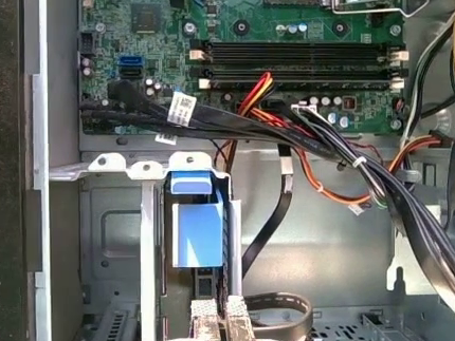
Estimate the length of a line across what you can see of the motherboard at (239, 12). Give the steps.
True size ≈ 23.5 cm
Edge pixels: (80, 12), (395, 12)
Size in the image = 395 − 80 = 315 px
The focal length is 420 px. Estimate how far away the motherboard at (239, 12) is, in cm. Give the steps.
Distance from the camera = focal length × true size / size in the image = 420 × 23.5 / 315 = 31.3 cm
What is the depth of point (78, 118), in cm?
31.4
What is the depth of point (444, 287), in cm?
21.1
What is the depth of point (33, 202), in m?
0.160
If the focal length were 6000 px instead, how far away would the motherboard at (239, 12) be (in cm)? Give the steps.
Distance from the camera = focal length × true size / size in the image = 6000 × 23.5 / 315 = 447.6 cm
